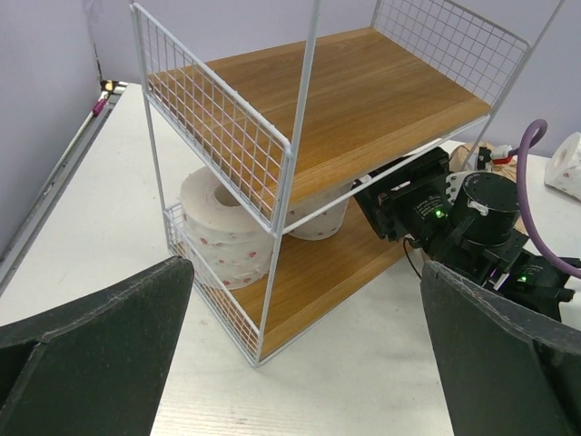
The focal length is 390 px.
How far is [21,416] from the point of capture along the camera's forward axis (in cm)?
7.0

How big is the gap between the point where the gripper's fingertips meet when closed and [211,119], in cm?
21.4

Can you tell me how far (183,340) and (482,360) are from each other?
1.369 feet

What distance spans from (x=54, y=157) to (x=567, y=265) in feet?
2.257

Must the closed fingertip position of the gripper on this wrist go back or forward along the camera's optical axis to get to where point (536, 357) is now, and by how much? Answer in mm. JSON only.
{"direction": "back", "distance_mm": 83}

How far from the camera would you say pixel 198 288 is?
50.2 cm

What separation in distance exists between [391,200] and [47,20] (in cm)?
53.1

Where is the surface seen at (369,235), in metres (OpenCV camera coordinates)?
(0.118, 0.026, 0.580)

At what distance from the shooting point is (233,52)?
714 millimetres

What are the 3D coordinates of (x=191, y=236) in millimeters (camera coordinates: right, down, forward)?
(-107, 20, 434)

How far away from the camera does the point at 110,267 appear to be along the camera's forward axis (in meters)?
0.506

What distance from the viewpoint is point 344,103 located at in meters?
0.366

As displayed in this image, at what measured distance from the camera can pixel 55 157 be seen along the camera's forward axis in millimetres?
634

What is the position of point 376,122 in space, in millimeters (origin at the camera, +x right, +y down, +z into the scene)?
(79, -87, 354)

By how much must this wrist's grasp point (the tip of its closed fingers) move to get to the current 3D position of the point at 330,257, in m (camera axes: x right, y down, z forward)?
(0.052, 0.036, 0.396)

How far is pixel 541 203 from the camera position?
0.710 m

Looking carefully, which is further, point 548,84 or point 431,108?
point 548,84

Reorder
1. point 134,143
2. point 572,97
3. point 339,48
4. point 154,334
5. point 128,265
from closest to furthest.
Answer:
1. point 154,334
2. point 339,48
3. point 128,265
4. point 134,143
5. point 572,97

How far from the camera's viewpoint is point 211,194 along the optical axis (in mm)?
433

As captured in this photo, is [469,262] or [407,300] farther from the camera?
[407,300]

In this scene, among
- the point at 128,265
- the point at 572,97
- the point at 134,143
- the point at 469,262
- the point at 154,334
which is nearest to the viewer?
the point at 154,334

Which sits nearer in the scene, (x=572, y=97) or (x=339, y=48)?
(x=339, y=48)

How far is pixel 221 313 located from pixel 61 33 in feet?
1.577

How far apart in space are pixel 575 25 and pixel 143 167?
745mm

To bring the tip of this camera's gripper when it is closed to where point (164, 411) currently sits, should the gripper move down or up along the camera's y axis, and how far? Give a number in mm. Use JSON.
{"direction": "down", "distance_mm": 179}

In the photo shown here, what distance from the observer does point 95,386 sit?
0.091 m

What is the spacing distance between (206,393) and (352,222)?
1.014 ft
